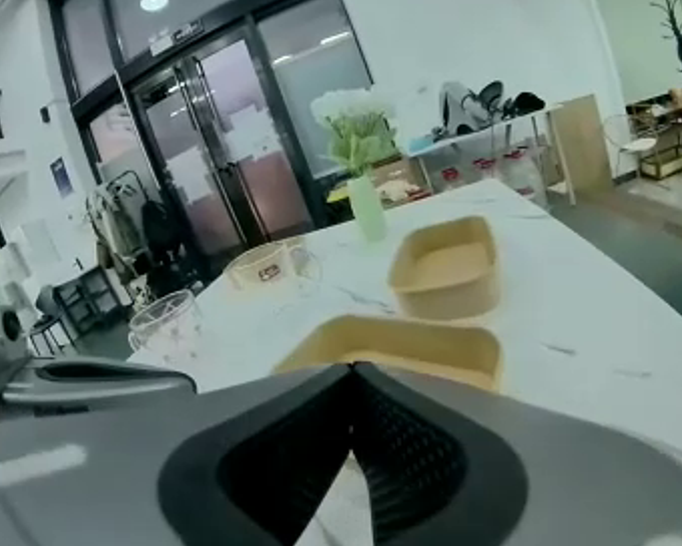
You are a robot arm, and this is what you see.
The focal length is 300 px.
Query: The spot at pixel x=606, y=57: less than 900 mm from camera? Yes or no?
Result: No.
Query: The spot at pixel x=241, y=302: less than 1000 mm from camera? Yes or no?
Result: Yes.
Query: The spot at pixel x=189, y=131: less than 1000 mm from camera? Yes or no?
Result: No.
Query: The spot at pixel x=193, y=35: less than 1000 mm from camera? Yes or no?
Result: No.
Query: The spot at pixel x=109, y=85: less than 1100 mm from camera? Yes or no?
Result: No.
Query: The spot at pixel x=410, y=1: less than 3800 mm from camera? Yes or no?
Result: Yes.
